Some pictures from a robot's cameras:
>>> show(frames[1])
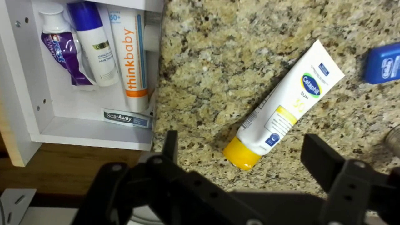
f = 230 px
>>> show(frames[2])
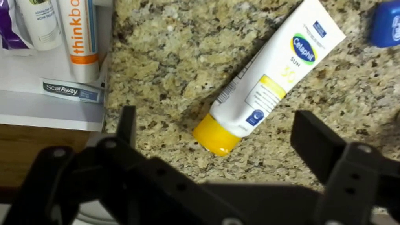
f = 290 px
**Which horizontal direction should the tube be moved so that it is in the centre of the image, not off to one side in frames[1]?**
left

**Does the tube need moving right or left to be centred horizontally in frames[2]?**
left

